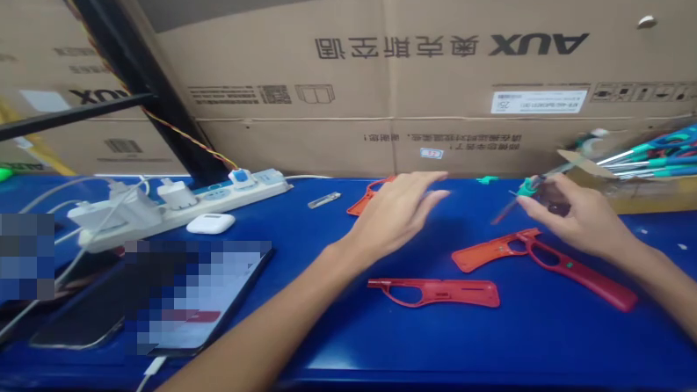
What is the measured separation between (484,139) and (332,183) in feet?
1.074

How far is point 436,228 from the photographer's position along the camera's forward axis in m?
0.417

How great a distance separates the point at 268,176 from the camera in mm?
586

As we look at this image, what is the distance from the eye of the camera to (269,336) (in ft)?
0.955

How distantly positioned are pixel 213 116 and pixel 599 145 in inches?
27.02

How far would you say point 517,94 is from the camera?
373mm

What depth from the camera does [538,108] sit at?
0.379 m

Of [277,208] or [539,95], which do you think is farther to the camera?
[277,208]

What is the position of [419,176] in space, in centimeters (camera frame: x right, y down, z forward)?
(8.7, -3.1, 33.1)

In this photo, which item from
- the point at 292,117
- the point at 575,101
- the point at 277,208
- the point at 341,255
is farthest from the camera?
the point at 277,208

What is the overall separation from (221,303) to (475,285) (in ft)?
0.946

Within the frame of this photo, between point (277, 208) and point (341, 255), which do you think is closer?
point (341, 255)

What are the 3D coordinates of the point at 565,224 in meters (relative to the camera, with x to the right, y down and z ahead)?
(0.218, 0.041, 0.251)

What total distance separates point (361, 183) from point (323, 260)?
31.6 centimetres

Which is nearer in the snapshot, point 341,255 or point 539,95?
point 341,255

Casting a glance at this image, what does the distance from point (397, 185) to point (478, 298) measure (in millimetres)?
192

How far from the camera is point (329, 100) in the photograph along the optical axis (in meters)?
0.465

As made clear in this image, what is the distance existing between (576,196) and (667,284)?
0.415ft

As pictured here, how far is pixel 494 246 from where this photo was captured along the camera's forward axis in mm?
374

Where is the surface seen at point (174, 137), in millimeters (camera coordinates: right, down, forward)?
(-301, -144, 580)

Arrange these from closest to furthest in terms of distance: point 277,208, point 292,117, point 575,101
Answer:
1. point 575,101
2. point 292,117
3. point 277,208

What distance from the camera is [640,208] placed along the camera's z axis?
0.362 metres

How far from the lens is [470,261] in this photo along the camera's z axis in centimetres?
36.3
